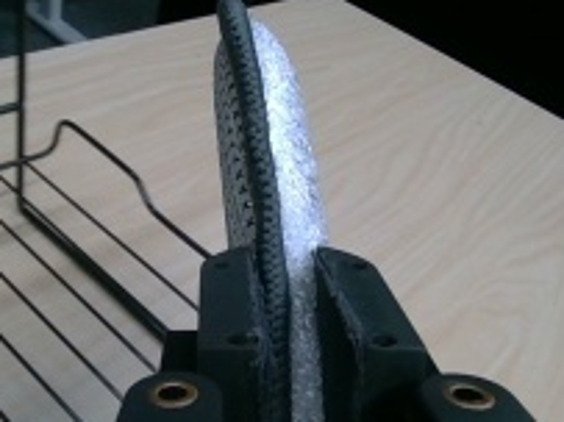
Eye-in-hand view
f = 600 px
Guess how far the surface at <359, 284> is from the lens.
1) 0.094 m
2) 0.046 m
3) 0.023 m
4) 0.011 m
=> 1)
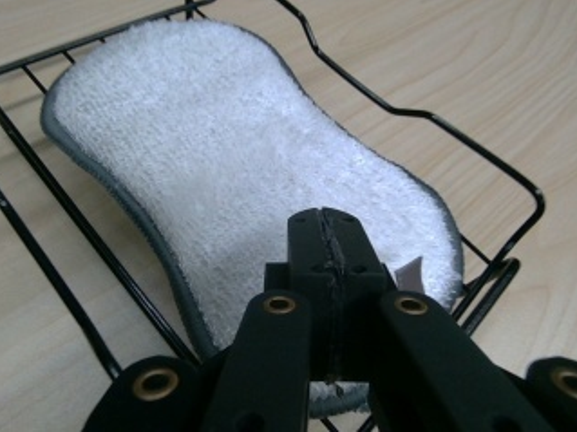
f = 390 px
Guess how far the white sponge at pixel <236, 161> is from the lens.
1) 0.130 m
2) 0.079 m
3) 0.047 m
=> 1)
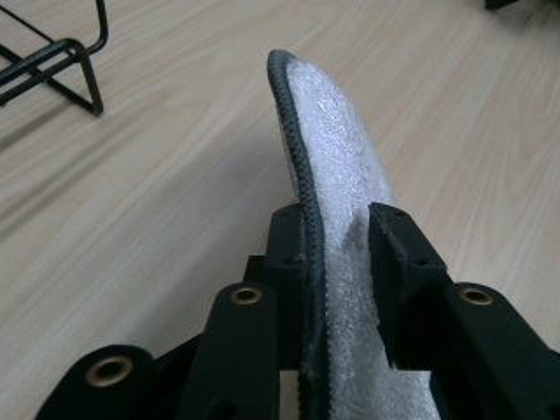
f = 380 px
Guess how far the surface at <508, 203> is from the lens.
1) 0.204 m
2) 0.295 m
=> 1)
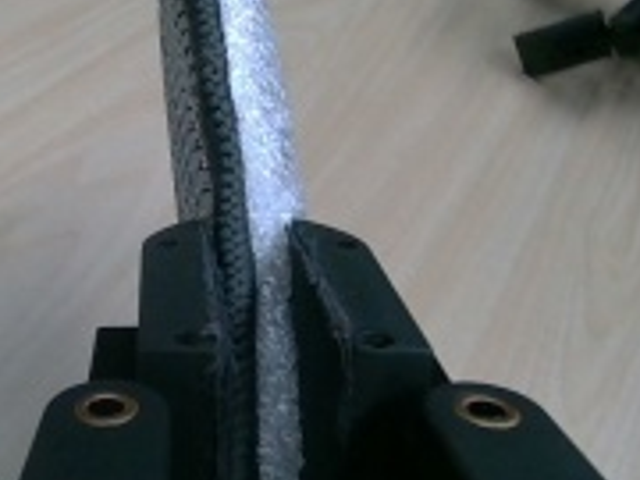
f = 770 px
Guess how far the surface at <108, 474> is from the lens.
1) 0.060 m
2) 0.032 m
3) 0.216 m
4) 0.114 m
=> 1)
